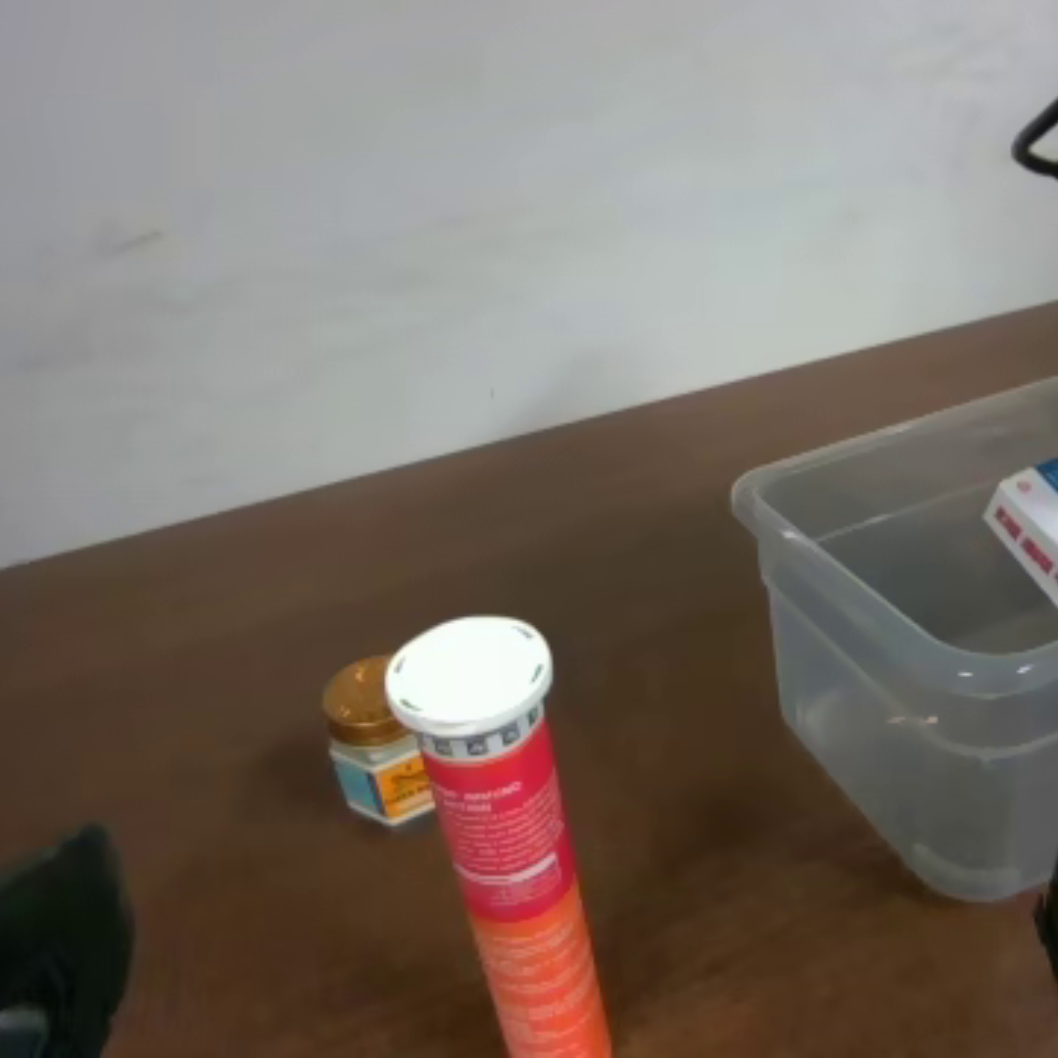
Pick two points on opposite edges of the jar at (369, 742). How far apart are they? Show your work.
Real size ≈ 6.0 cm
Edges: (344, 668), (398, 823)
Size in the image = √((398 − 344)² + (823 − 668)²) = 164 px
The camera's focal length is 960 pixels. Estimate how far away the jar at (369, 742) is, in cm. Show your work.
Depth = focal length × real size / size in the image = 960 × 6.0 / 164 = 35.1 cm
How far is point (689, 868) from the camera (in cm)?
31.3
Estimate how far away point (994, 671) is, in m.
0.24
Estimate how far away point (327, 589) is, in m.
0.51
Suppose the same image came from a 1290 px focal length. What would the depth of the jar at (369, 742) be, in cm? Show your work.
Depth = focal length × real size / size in the image = 1290 × 6.0 / 164 = 47.2 cm
